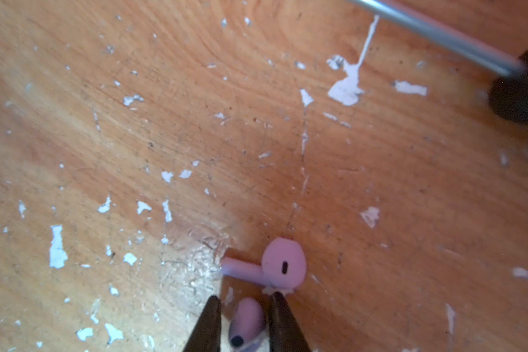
Operator: Set the gripper width for the lilac earbud at (247,324): how wide is it in centimetres? Reply in plain English.
Robot: The estimated width of the lilac earbud at (247,324) is 1.2cm.
